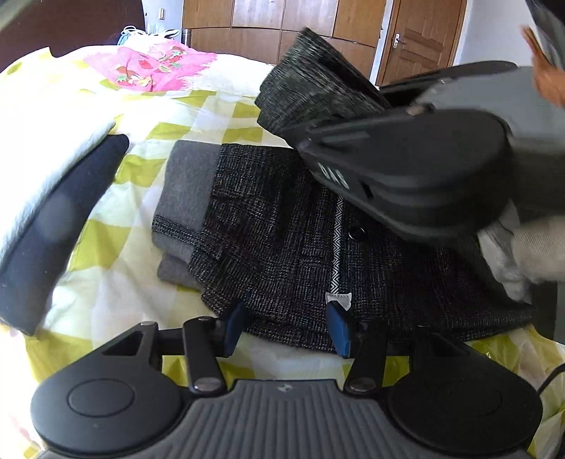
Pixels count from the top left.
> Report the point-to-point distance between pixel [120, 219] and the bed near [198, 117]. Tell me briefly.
Around 10.0 inches.
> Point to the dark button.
[357, 232]
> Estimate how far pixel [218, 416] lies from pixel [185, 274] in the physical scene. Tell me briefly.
About 5.4 inches, straight-line.
